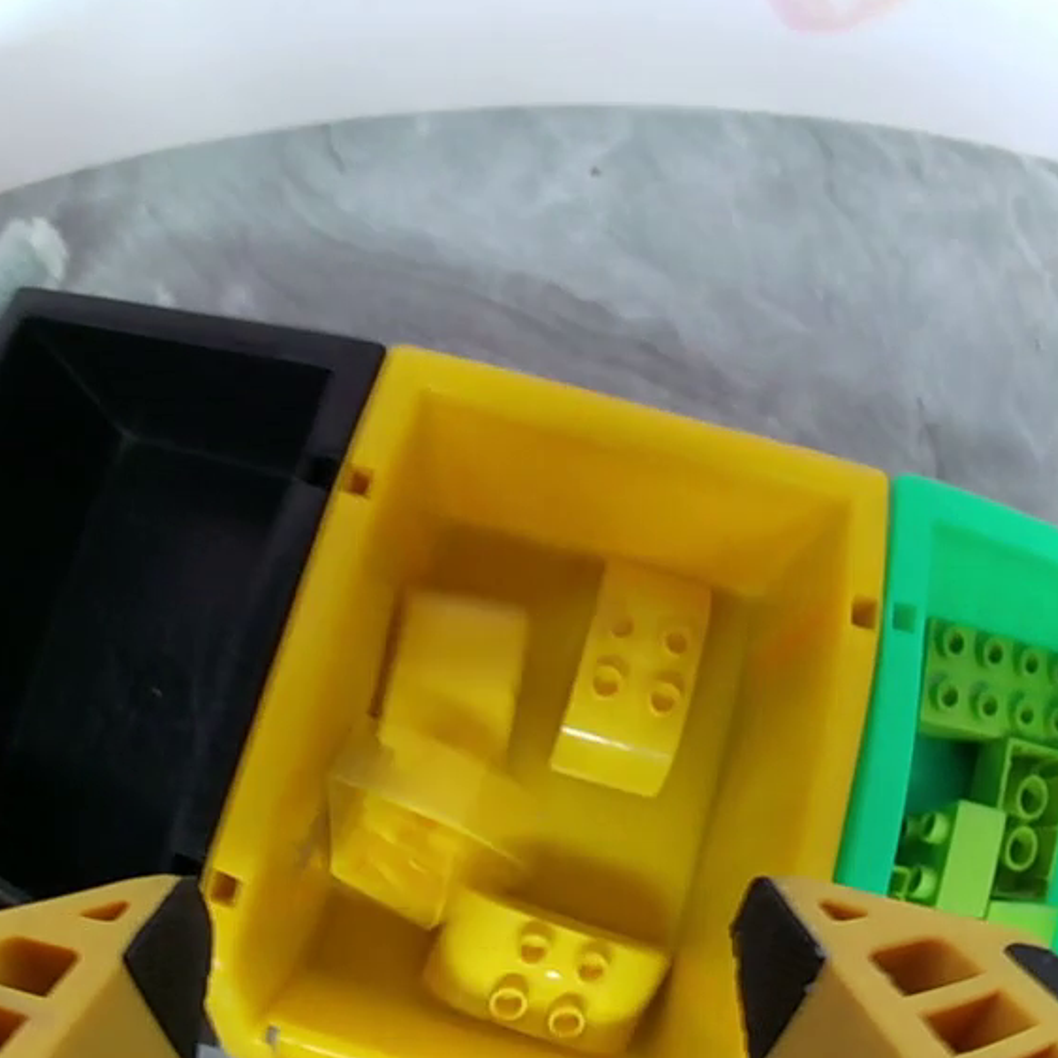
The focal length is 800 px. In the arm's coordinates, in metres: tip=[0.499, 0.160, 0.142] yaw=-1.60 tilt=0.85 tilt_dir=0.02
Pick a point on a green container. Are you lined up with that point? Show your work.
Green container: at (900, 706)
Where the gripper would land if lowered straight down: (499, 875)
Gap right in the picture ≈ 0.085 m
Gap up in the picture ≈ 0.031 m
Picture right, in the arm's axes = (cos(yaw), sin(yaw)) = (cos(-1.60), sin(-1.60)) = (-0.029, -1.000)
Picture up, in the arm's axes = (-sin(yaw), cos(yaw)) = (1.000, -0.029)
Move = gap right × picture right + gap up × picture up = 0.085 × (-0.029, -1.000) + 0.031 × (1.000, -0.029) = (0.029, -0.086) m
Target = tip + move = (0.499, 0.160) + (0.029, -0.086) = (0.528, 0.074) m
Length of the move = √(0.029² + (-0.086)²) = 0.091 m
Lined up (within 0.02 m)? 0.091 ≥ 0.02, so no
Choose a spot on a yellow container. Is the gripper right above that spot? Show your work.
Yellow container: at (825, 497)
Where the gripper would land if lowered straight down: (499, 875)
Gap right in the picture ≈ 0.076 m
Gap up in the picture ≈ 0.080 m
Picture right, in the arm's axes = (cos(yaw), sin(yaw)) = (cos(-1.60), sin(-1.60)) = (-0.029, -1.000)
Picture up, in the arm's axes = (-sin(yaw), cos(yaw)) = (1.000, -0.029)
Move = gap right × picture right + gap up × picture up = 0.076 × (-0.029, -1.000) + 0.080 × (1.000, -0.029) = (0.078, -0.078) m
Target = tip + move = (0.499, 0.160) + (0.078, -0.078) = (0.577, 0.082) m
Length of the move = √(0.078² + (-0.078)²) = 0.110 m
Lined up (within 0.02 m)? 0.110 ≥ 0.02, so no
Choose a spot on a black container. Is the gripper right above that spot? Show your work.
Black container: at (98, 330)
Where the gripper would land if lowered straight down: (499, 875)
Gap right in the picture ≈ -0.102 m
Gap up in the picture ≈ 0.132 m
Picture right, in the arm's axes = (cos(yaw), sin(yaw)) = (cos(-1.60), sin(-1.60)) = (-0.029, -1.000)
Picture up, in the arm's axes = (-sin(yaw), cos(yaw)) = (1.000, -0.029)
Move = gap right × picture right + gap up × picture up = -0.102 × (-0.029, -1.000) + 0.132 × (1.000, -0.029) = (0.135, 0.098) m
Target = tip + move = (0.499, 0.160) + (0.135, 0.098) = (0.634, 0.258) m
Length of the move = √(0.135² + 0.098²) = 0.167 m
Lined up (within 0.02 m)? 0.167 ≥ 0.02, so no
